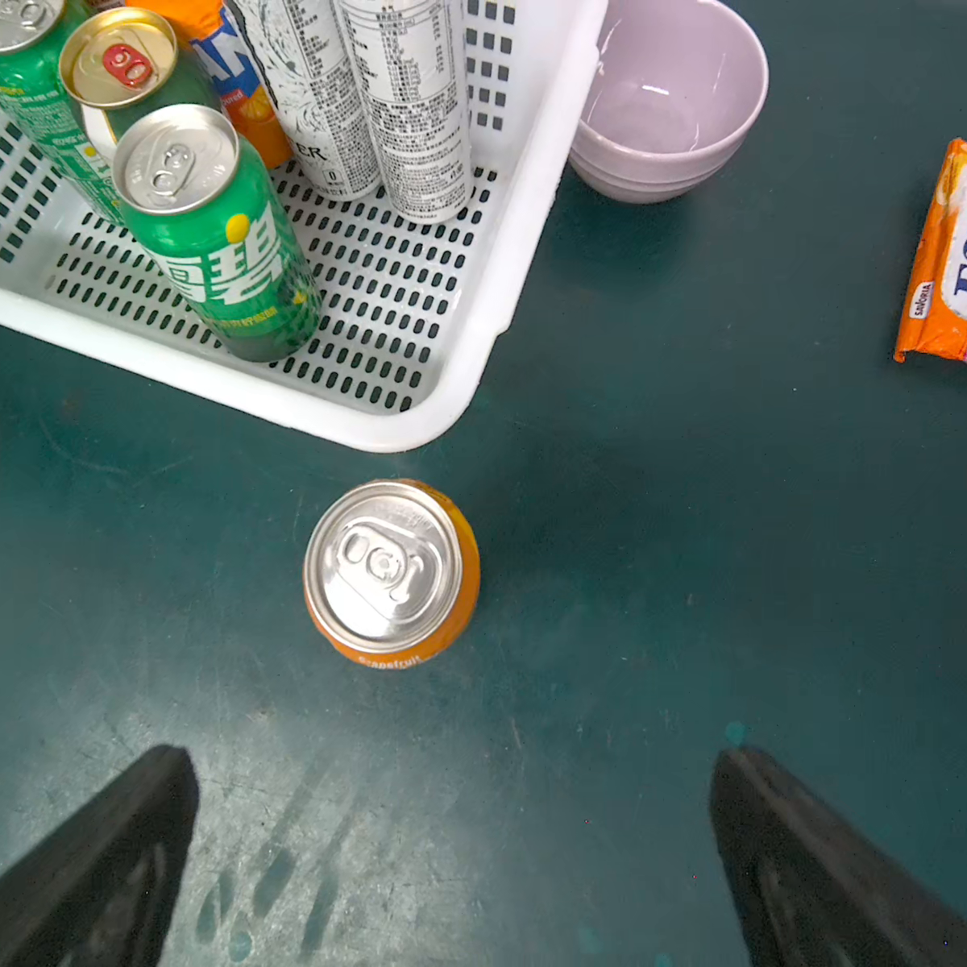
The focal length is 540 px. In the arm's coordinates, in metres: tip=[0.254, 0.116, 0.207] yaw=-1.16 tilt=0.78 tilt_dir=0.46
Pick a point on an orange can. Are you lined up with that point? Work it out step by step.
Orange can: pixel (391, 562)
Where the gripper would land if it went straight down: (459, 705)
Offset right in the image ≈ -0.022 m
Offset up in the image ≈ 0.050 m
Image right, in the arm's axes = (cos(yaw), sin(yaw)) = (cos(-1.16), sin(-1.16)) = (0.399, -0.917)
Image up, in the arm's axes = (-sin(yaw), cos(yaw)) = (0.917, 0.399)
Move = offset right * image right + offset up * image up = -0.022 * (0.399, -0.917) + 0.050 * (0.917, 0.399) = (0.037, 0.040) m
New position = tip + move = (0.254, 0.116) + (0.037, 0.040) = (0.291, 0.156) m
Length of the move = sqrt(0.037^2 + 0.040^2) = 0.054 m
Lined up (within 0.02 m)? 0.054 >= 0.02, so no
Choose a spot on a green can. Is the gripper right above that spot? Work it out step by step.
Green can: pixel (203, 209)
Where the gripper would land if it went straight down: (459, 705)
Offset right in the image ≈ -0.106 m
Offset up in the image ≈ 0.186 m
Image right, in the arm's axes = (cos(yaw), sin(yaw)) = (cos(-1.16), sin(-1.16)) = (0.399, -0.917)
Image up, in the arm's axes = (-sin(yaw), cos(yaw)) = (0.917, 0.399)
Move = offset right * image right + offset up * image up = -0.106 * (0.399, -0.917) + 0.186 * (0.917, 0.399) = (0.128, 0.171) m
New position = tip + move = (0.254, 0.116) + (0.128, 0.171) = (0.382, 0.287) m
Length of the move = sqrt(0.128^2 + 0.171^2) = 0.214 m
Lined up (within 0.02 m)? 0.214 >= 0.02, so no
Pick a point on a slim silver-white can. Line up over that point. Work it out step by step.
Slim silver-white can: pixel (289, 31)
Where the gripper would land if it went straight down: (459, 705)
Offset right in the image ≈ -0.077 m
Offset up in the image ≈ 0.276 m
Image right, in the arm's axes = (cos(yaw), sin(yaw)) = (cos(-1.16), sin(-1.16)) = (0.399, -0.917)
Image up, in the arm's axes = (-sin(yaw), cos(yaw)) = (0.917, 0.399)
Move = offset right * image right + offset up * image up = -0.077 * (0.399, -0.917) + 0.276 * (0.917, 0.399) = (0.222, 0.181) m
New position = tip + move = (0.254, 0.116) + (0.222, 0.181) = (0.476, 0.297) m
Length of the move = sqrt(0.222^2 + 0.181^2) = 0.286 m
Lined up before the move (within 0.02 m)? 0.286 >= 0.02, so no
